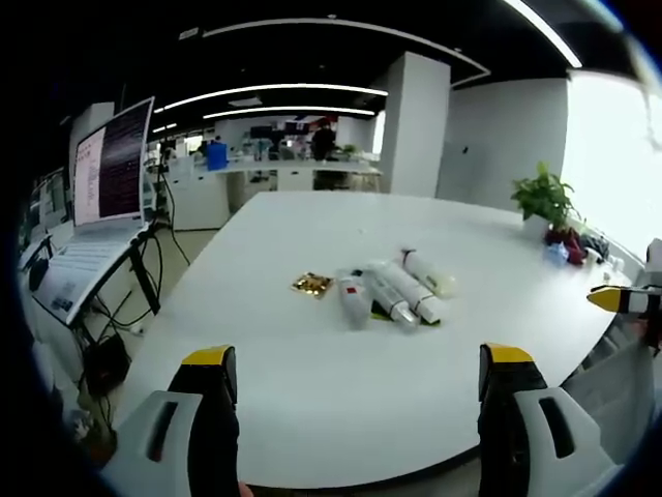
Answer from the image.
Which one is less deep in the scene, the surface at (256,175) or the pillar at (419,124)? -> the pillar at (419,124)
How far would I have to move to get from the white table at (311,382) to the pillar at (419,124) in a straight line? -> about 116.9 inches
camera to the small gold packet at (311,284) distance pls -> about 15.7 inches
